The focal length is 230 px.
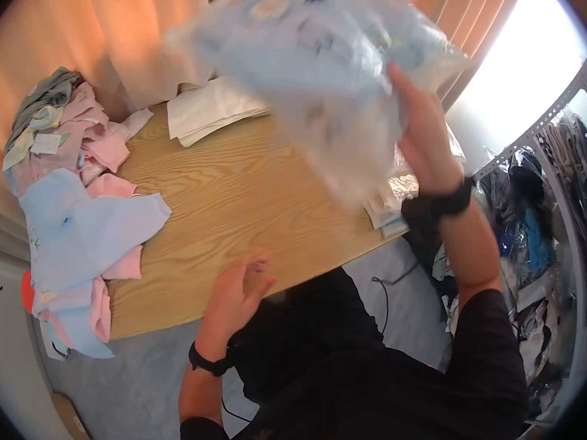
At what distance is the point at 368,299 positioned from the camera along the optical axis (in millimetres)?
1129

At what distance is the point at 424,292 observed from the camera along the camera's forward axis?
1.119 metres

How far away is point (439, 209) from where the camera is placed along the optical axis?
0.735 feet

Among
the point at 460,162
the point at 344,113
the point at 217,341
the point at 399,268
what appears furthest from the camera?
the point at 399,268

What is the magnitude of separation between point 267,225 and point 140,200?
26.9 centimetres

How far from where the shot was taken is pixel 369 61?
17.1 cm

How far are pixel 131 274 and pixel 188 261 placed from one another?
12.8 cm

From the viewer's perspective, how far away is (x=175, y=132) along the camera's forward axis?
0.442m

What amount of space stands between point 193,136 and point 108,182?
0.748 feet

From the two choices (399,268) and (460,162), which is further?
(399,268)

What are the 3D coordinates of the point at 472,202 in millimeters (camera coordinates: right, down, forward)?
(222, -19, 211)

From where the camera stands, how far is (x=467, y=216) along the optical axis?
214mm

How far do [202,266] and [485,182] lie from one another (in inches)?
39.83

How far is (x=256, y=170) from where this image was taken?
0.460 m

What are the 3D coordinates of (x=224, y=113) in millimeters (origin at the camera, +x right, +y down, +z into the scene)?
(-160, -247, 464)

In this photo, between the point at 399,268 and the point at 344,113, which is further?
the point at 399,268

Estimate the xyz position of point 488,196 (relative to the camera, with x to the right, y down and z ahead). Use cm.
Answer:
(76.9, -8.4, 63.0)

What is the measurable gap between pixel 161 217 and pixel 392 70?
0.453 metres

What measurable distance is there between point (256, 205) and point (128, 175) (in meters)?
0.333

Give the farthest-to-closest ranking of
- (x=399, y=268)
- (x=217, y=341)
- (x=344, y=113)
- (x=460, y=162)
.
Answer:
(x=399, y=268) → (x=460, y=162) → (x=217, y=341) → (x=344, y=113)

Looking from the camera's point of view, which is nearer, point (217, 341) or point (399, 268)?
point (217, 341)

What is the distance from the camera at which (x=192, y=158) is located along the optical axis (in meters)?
0.458

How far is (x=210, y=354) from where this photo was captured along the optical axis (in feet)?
0.924
